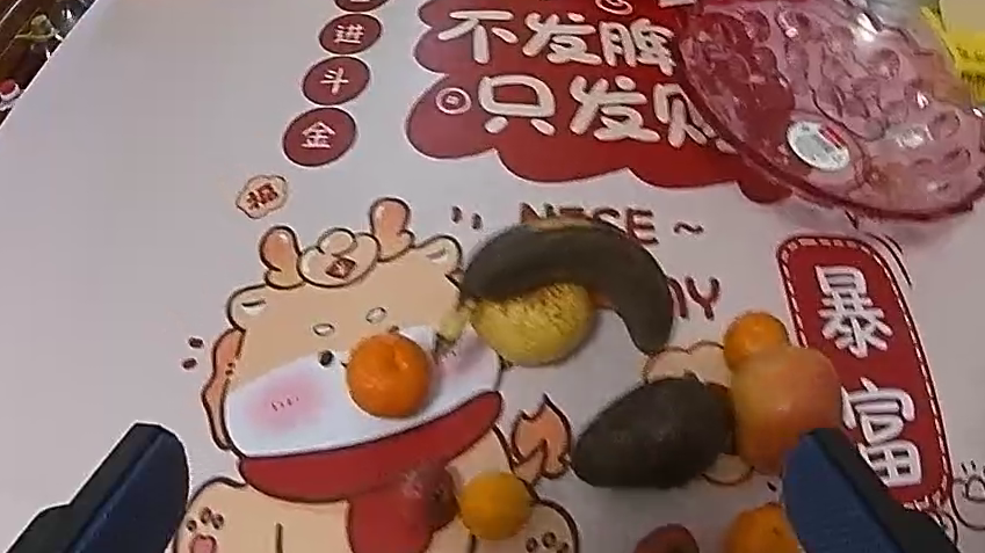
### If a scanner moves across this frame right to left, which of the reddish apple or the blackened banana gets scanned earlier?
the reddish apple

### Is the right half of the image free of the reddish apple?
no

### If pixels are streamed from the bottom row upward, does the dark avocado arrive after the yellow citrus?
no

